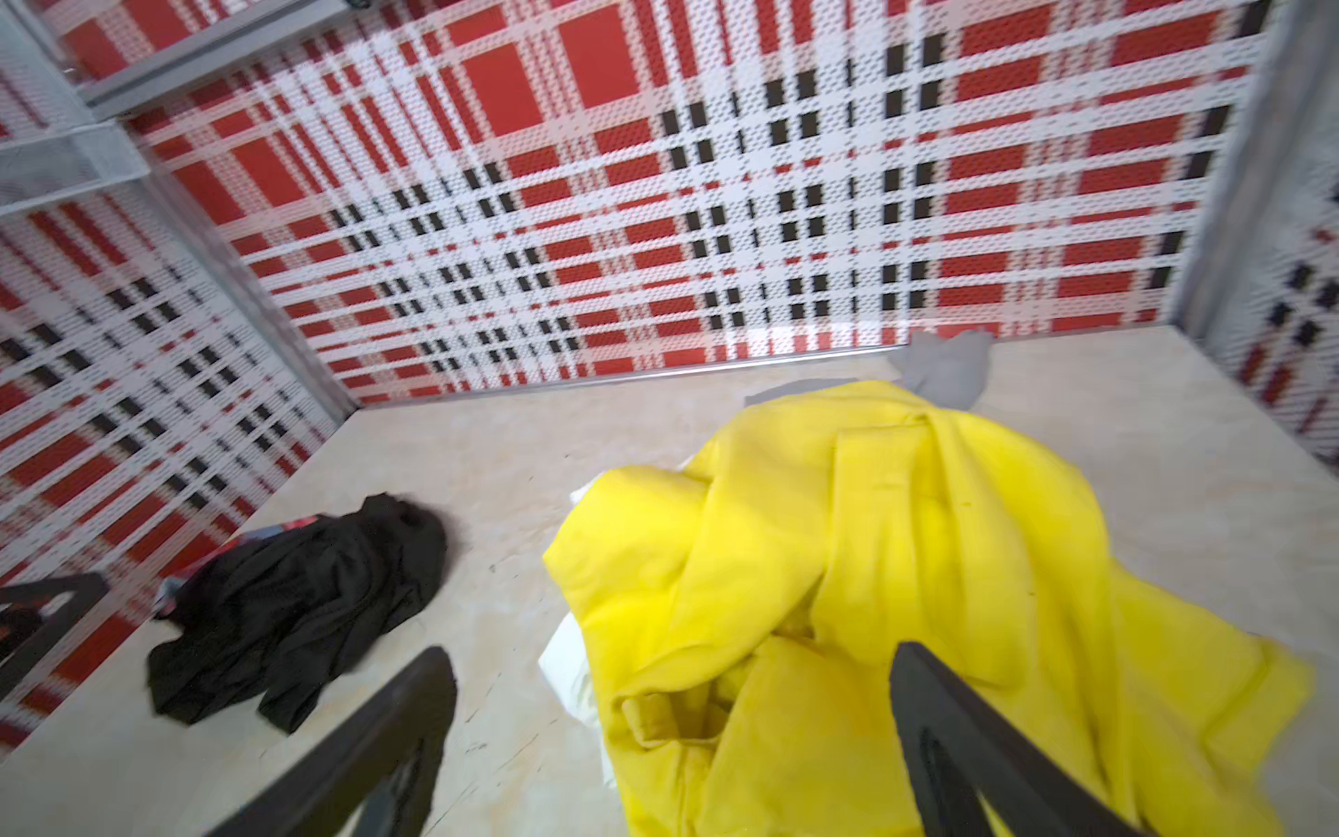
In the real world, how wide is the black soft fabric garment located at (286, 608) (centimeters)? ~14.8cm
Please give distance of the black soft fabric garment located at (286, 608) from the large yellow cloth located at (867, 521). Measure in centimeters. ~47.2cm
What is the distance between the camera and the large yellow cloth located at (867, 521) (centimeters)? ~25.6cm
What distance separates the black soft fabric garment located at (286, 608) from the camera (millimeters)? ~399mm
